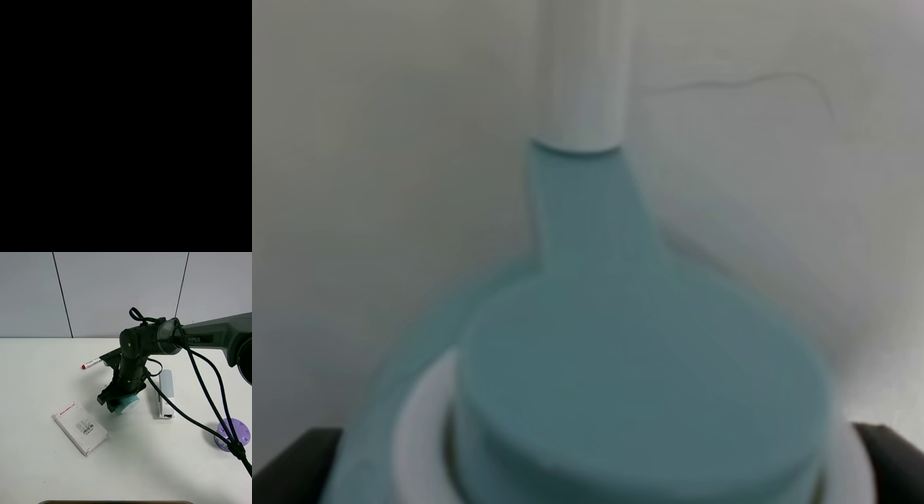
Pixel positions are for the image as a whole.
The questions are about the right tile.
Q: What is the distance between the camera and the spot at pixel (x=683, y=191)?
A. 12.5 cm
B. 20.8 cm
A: A
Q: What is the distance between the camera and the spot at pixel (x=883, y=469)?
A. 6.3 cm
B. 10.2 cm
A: B
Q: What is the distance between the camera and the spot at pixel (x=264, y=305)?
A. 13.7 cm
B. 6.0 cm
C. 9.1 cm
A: A
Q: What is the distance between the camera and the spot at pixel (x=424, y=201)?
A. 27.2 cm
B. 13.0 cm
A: B
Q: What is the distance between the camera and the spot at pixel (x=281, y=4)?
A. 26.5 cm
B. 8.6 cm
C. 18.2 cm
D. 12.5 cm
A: D
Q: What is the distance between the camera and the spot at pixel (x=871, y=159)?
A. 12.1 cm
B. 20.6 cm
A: A
